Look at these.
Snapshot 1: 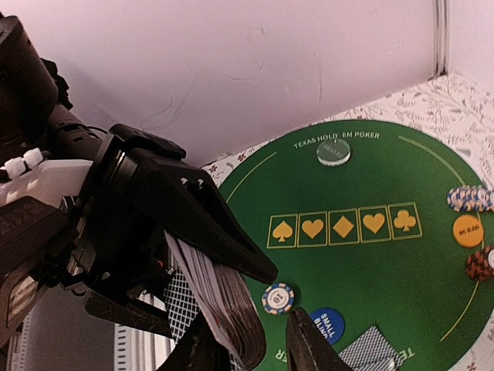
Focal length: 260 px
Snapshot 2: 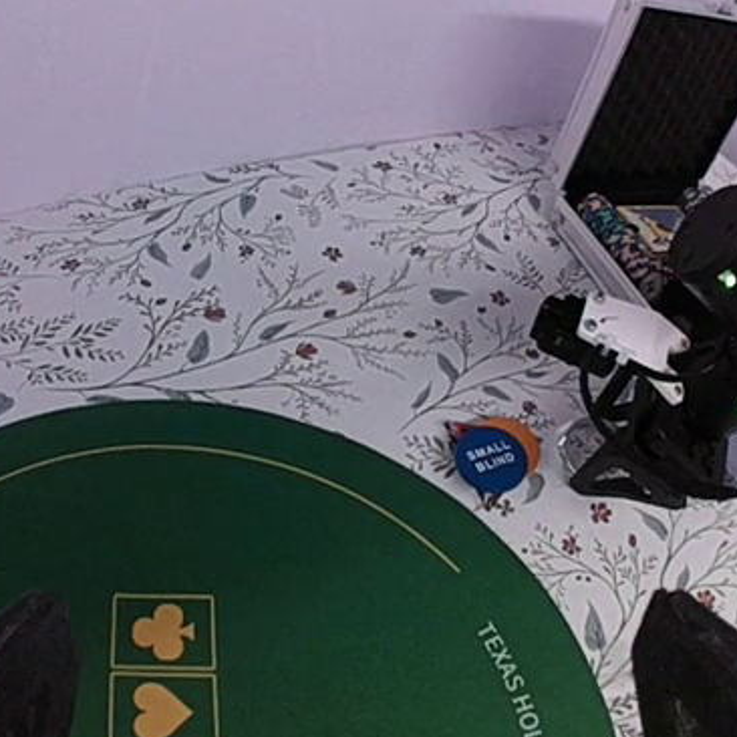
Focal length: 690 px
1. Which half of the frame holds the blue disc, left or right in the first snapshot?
Right
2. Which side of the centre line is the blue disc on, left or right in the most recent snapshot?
Right
